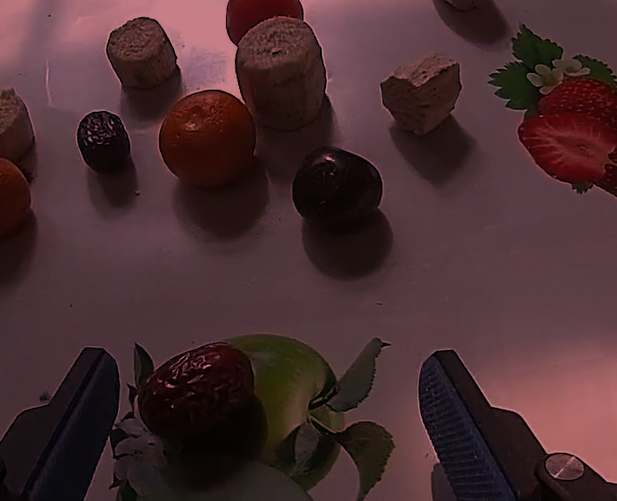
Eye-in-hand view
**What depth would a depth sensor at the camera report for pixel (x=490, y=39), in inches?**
Approx. 8.1 inches.

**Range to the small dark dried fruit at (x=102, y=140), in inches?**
Approx. 7.0 inches.

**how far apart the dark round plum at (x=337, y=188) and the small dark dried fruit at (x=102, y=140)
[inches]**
Approx. 3.4 inches.

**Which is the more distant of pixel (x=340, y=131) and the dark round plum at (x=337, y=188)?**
Pixel (x=340, y=131).

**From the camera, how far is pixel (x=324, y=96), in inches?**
Approx. 7.8 inches.

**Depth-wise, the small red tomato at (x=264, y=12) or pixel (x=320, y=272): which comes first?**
Pixel (x=320, y=272).

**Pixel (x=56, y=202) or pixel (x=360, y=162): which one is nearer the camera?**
Pixel (x=360, y=162).

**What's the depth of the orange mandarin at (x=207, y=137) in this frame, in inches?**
Approx. 6.4 inches.

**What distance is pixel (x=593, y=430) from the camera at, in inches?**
Approx. 5.0 inches.

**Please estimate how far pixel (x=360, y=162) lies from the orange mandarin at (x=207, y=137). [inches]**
Approx. 1.9 inches.

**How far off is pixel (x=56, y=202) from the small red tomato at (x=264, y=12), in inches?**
Approx. 4.3 inches.

